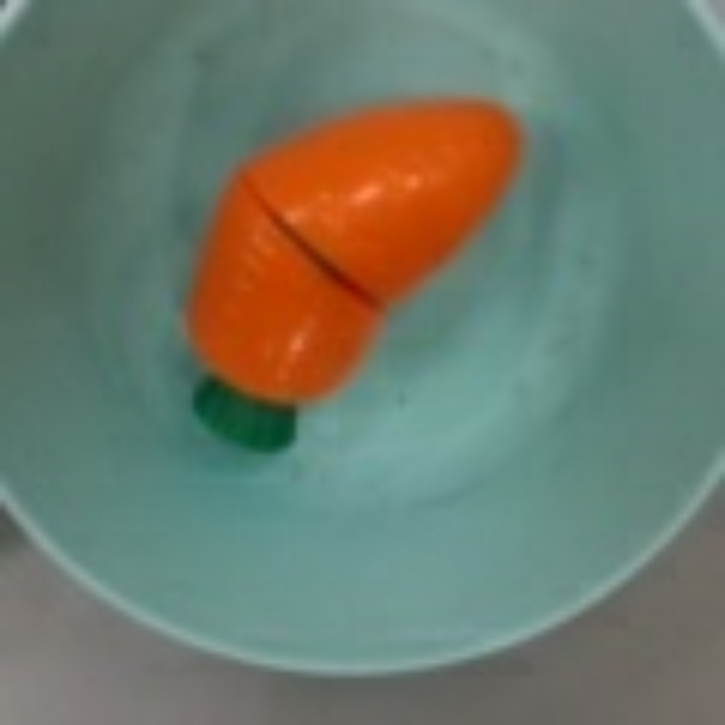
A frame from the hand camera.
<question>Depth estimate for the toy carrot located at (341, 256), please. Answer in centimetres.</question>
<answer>14.8</answer>
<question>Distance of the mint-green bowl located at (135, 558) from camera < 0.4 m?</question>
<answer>Yes</answer>
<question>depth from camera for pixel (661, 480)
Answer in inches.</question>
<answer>6.2</answer>
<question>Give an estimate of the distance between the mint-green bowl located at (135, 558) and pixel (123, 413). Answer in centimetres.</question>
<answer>3.0</answer>
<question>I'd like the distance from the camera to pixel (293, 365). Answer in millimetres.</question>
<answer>156</answer>
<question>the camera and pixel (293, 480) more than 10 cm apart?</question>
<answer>Yes</answer>
